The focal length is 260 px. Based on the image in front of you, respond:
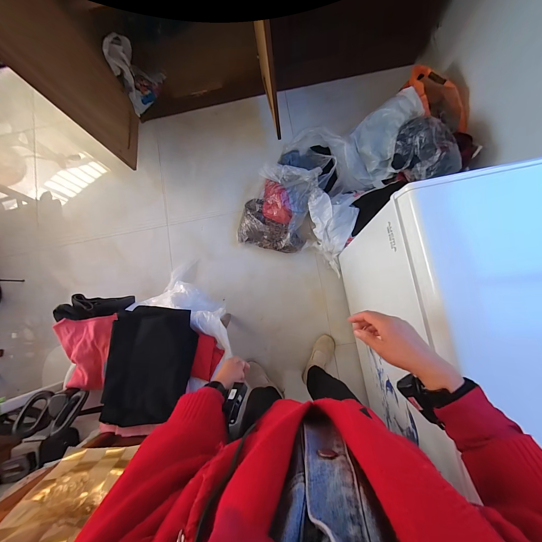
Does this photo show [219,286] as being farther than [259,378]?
Yes

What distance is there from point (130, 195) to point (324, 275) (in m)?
1.13

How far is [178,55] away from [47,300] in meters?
1.58

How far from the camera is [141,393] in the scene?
82.2 cm

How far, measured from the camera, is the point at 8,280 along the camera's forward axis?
1437 millimetres

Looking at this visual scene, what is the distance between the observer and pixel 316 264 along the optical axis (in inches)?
55.52

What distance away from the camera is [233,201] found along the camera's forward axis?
1388mm

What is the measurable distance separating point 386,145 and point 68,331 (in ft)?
4.91

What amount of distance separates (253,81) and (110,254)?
1.16m

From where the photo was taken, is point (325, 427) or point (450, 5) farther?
point (450, 5)

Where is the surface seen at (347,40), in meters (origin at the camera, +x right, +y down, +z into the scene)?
(0.390, -1.168, 1.321)

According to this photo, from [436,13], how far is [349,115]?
0.54 meters

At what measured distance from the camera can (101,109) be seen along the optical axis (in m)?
1.15

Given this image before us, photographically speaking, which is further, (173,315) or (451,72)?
(451,72)

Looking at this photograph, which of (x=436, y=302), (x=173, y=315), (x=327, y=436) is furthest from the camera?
(x=173, y=315)

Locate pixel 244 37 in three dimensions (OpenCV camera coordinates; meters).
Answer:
(-0.124, -1.083, 1.207)

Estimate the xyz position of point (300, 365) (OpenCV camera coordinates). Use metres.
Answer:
(0.165, 0.526, 1.444)

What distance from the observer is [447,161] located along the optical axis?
1.02 metres

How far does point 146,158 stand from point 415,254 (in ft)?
4.83

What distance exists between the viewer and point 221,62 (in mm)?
1308

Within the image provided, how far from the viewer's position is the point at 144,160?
144.5 centimetres

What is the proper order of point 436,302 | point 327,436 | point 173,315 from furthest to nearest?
1. point 173,315
2. point 436,302
3. point 327,436

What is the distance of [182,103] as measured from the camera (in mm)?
1446
